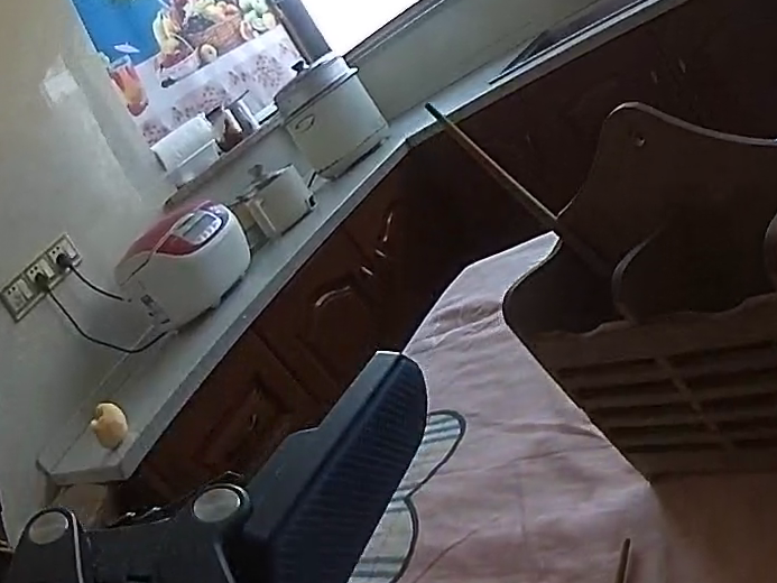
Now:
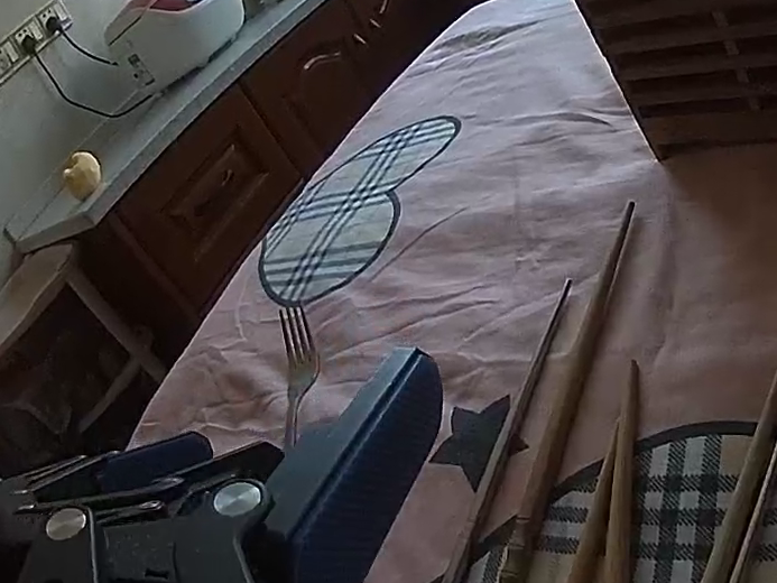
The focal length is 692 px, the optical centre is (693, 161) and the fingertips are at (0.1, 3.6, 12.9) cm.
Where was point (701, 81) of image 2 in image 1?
[675, 430]
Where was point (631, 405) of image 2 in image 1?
out of view
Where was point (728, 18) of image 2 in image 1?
[688, 385]
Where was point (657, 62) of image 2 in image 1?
[630, 415]
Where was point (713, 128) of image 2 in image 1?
[696, 461]
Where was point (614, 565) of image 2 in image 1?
out of view
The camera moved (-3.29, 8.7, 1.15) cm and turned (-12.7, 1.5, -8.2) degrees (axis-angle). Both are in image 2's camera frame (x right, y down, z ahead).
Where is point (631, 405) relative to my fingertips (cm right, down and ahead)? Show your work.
Same point in image 1: out of view, so can't triangulate
Estimated depth ~ 22.4 cm
Right of the camera ~ -2.1 cm
Down from the camera ~ 8.3 cm
Offset = (right, down, depth) - fingertips = (-2.1, 8.3, 22.4) - (0.1, 3.6, 12.9) = (-2.2, 4.7, 9.5) cm
If I closed now, would that point be between the fingertips? no
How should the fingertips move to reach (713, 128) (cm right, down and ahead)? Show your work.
Same point in image 1: (696, 461)
Lens distortion: too large to triangulate
Estimated depth ~ 32.3 cm
Right of the camera = (x - centre x) * depth / focal length = (713 - 693) * 32.3 / 692 = 0.9 cm
Down from the camera = (y - centre y) * depth / focal length = (128 - 161) * 32.3 / 692 = -1.5 cm
Offset = (right, down, depth) - fingertips = (0.9, -1.5, 32.3) - (0.1, 3.6, 12.9) = (0.8, -5.1, 19.4) cm
If I closed now, would that point be between the fingertips? no
